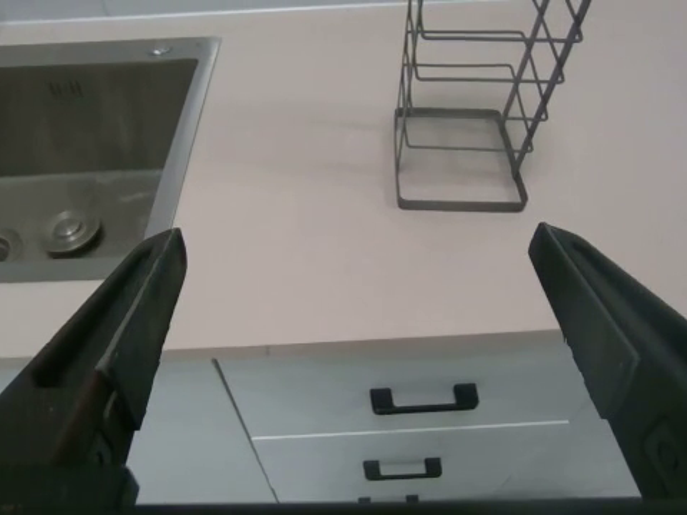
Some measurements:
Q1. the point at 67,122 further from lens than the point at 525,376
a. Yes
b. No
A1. a. Yes

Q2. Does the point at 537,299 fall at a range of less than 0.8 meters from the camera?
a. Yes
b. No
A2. a. Yes

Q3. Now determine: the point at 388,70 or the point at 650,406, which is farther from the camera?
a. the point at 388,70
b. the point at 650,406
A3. a. the point at 388,70

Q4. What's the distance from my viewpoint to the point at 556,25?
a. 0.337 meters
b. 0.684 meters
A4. b. 0.684 meters

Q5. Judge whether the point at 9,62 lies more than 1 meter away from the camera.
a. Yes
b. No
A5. b. No

